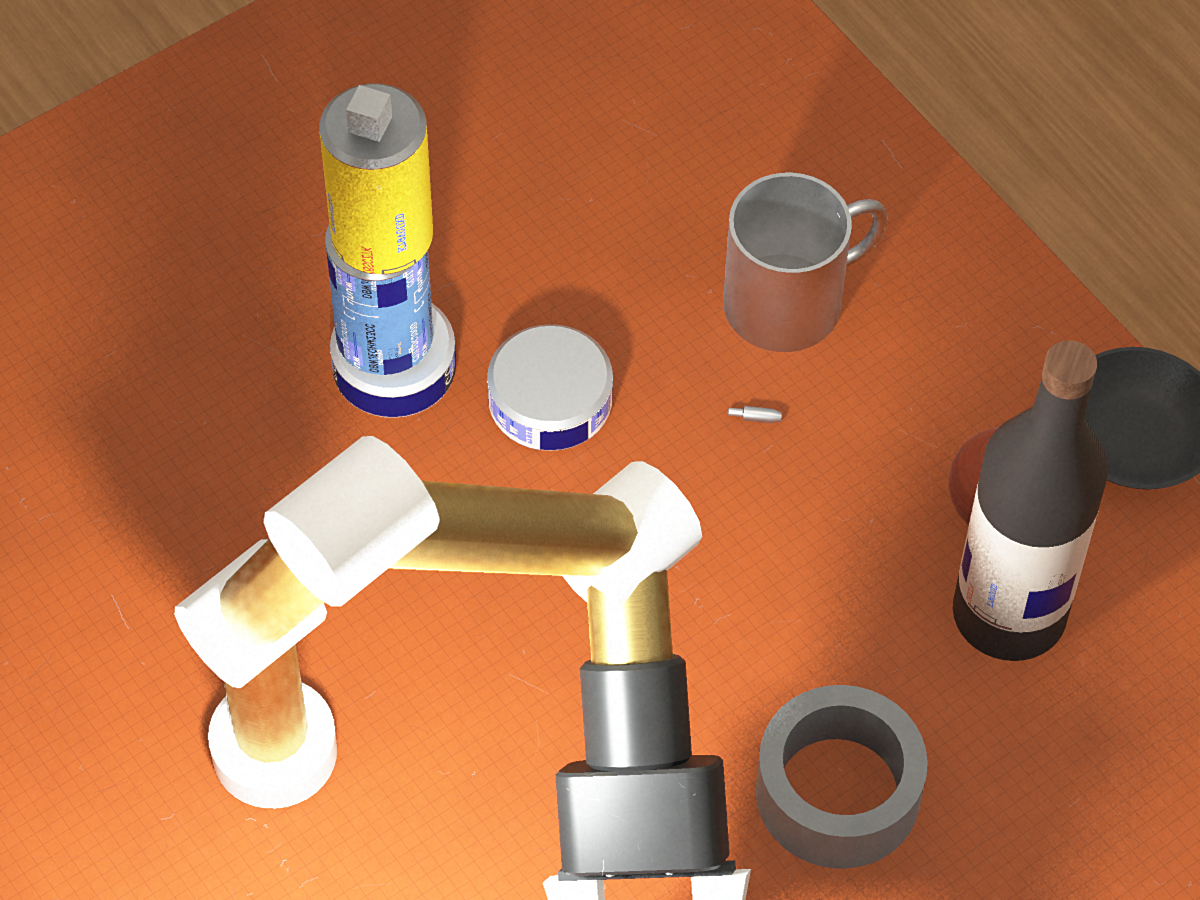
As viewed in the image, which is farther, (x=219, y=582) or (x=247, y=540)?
(x=247, y=540)

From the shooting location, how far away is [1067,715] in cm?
208.2

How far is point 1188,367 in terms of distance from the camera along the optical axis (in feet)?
7.190

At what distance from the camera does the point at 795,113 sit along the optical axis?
233.4 cm

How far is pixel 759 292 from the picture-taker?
2.173m

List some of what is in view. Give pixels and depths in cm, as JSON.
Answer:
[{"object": "block", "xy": [369, 113], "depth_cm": 195.3}]

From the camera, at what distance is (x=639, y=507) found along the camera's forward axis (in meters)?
1.813

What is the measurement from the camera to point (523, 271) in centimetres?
226.0

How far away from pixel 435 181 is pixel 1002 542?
54.3 centimetres

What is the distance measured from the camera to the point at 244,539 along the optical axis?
84.44 inches

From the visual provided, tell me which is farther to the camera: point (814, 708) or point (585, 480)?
point (585, 480)

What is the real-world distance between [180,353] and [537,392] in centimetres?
25.5

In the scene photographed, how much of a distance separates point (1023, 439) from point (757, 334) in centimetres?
33.3

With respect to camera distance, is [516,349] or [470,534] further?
[516,349]

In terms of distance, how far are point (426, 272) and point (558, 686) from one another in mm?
284

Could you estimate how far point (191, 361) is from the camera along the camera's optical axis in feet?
7.277

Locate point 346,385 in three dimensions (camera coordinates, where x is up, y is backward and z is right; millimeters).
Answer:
(44, -2180, -172)

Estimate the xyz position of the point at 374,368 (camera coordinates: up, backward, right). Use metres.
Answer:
(0.055, -2.160, -0.152)
